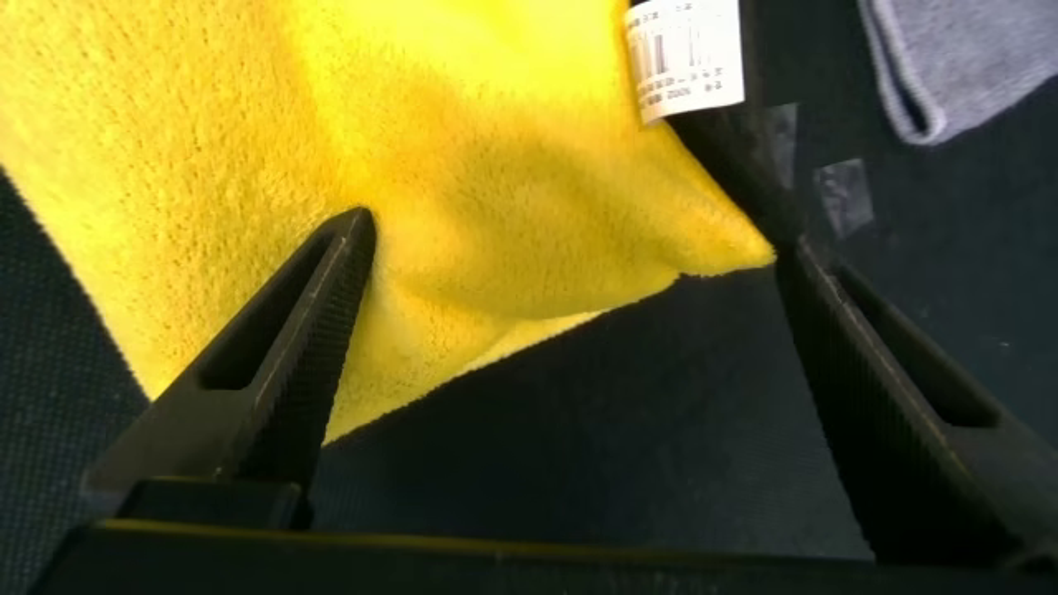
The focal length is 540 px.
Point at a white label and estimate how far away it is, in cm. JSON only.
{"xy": [686, 58], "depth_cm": 10.3}
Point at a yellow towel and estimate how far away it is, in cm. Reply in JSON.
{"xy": [414, 149], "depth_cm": 11.6}
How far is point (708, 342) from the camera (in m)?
0.177
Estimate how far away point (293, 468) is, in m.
0.080
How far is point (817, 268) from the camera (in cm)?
10.1
